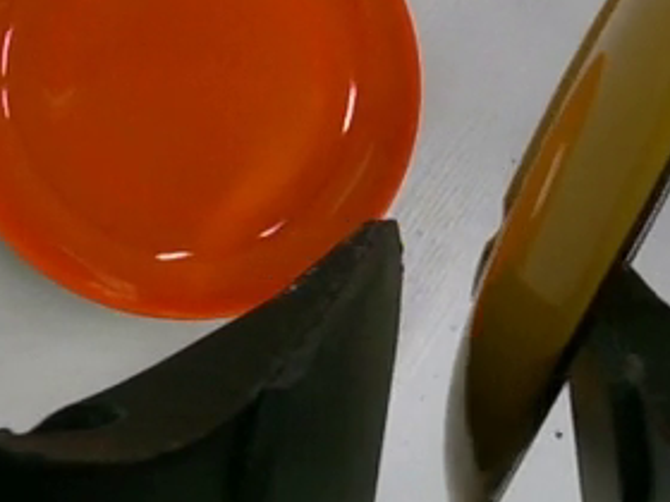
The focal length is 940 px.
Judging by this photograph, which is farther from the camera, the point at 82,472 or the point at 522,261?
the point at 522,261

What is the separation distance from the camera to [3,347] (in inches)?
12.24

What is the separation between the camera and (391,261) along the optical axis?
0.470 feet

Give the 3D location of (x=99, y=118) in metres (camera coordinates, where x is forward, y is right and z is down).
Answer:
(0.302, -0.071, -0.041)

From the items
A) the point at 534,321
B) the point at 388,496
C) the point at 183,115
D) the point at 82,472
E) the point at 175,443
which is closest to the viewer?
the point at 82,472

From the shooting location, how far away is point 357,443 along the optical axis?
11.8 centimetres

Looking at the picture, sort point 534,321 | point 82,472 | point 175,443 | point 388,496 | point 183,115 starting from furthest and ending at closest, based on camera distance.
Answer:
point 388,496 → point 183,115 → point 534,321 → point 175,443 → point 82,472

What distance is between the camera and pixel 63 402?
318 mm

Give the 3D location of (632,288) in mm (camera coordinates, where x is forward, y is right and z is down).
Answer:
(108, 35, 5)

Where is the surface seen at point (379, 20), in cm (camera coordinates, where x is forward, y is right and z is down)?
(32.3, 1.5, -8.0)

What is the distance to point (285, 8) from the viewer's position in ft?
1.05

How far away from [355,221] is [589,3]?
6.14 inches

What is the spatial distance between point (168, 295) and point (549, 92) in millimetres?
180

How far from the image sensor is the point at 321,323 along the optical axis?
10.3cm

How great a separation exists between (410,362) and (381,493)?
0.05 m

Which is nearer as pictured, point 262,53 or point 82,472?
point 82,472

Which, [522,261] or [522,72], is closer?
[522,261]

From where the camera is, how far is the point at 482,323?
0.381 ft

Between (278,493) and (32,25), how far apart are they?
0.24 meters

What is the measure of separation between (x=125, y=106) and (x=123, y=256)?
0.05 meters

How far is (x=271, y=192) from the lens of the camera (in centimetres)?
32.4

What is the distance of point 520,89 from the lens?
14.94 inches

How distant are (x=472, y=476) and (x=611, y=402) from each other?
45 mm
